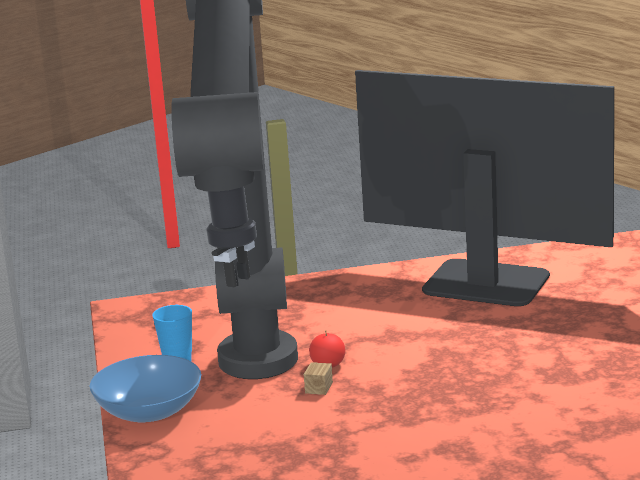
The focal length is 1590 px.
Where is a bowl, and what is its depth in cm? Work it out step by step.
Pixel: (146, 387)
Edge pixels: (90, 388), (196, 388)
Span in pixels = 196 - 90 = 106 px
Physical span ≈ 18.9 cm
Depth = focal length * physical span / span in pixels = 1590 * 18.9 / 106 = 283.5 cm
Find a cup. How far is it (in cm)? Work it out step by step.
Pixel: (174, 330)
Edge pixels: (172, 305), (172, 355)
Span in pixels = 355 - 305 = 50 px
Physical span ≈ 9.5 cm
Depth = focal length * physical span / span in pixels = 1590 * 9.5 / 50 = 302.1 cm
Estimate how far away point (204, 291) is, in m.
3.170
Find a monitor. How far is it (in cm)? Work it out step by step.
Pixel: (487, 170)
Edge pixels: (362, 183), (613, 199)
Span in pixels = sqrt((613 - 362)^2 + (199 - 183)^2) = 252 px
Physical span ≈ 50.3 cm
Depth = focal length * physical span / span in pixels = 1590 * 50.3 / 252 = 317.4 cm
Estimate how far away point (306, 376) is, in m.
2.728
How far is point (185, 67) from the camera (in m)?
6.999
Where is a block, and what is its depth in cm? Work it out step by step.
Pixel: (318, 378)
Edge pixels: (317, 393), (319, 363)
Span in pixels = sqrt((319 - 317)^2 + (393 - 363)^2) = 30 px
Physical span ≈ 5.3 cm
Depth = focal length * physical span / span in pixels = 1590 * 5.3 / 30 = 280.9 cm
